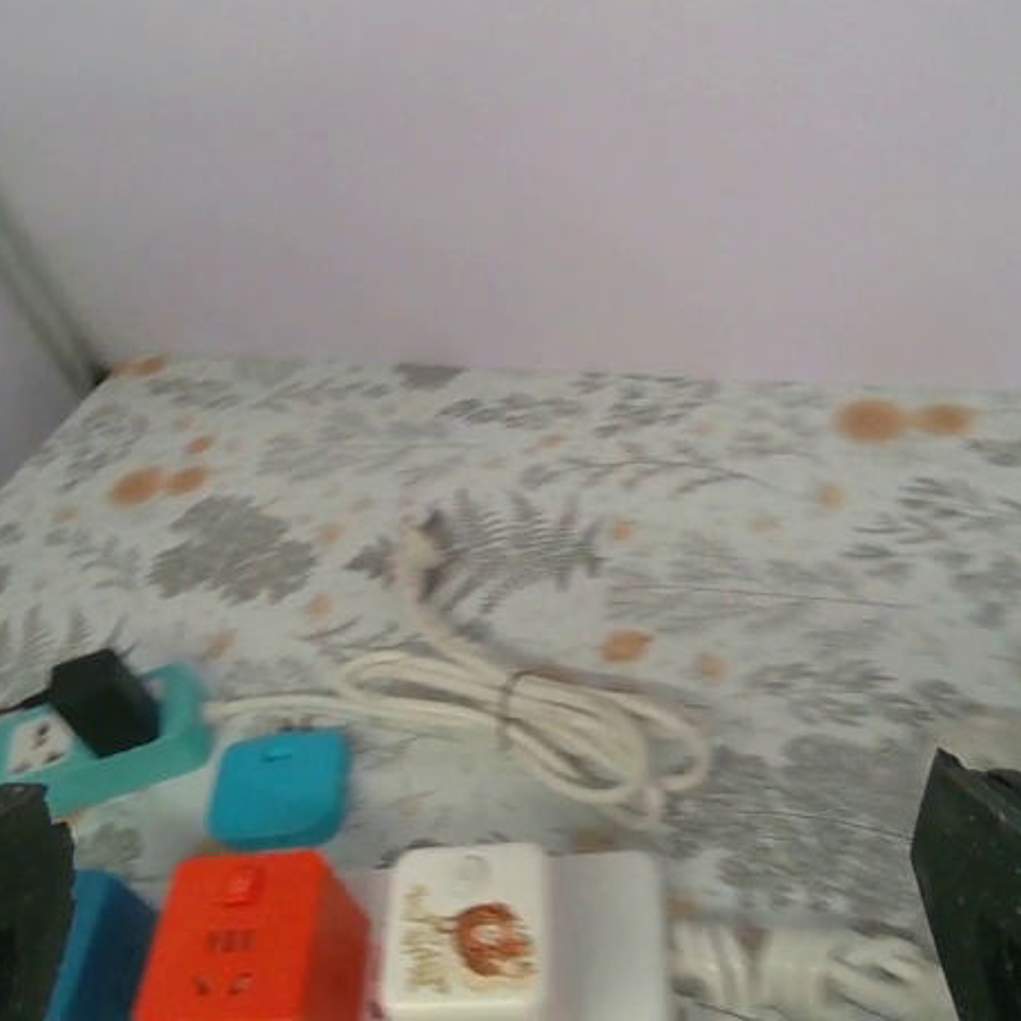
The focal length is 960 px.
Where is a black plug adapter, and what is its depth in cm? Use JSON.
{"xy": [103, 703], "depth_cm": 45.5}
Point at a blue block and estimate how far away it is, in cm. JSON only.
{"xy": [282, 788], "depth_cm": 45.6}
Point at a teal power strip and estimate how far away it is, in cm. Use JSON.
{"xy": [25, 752], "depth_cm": 49.0}
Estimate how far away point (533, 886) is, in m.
0.320
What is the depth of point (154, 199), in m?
0.691
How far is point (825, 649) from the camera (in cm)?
46.1
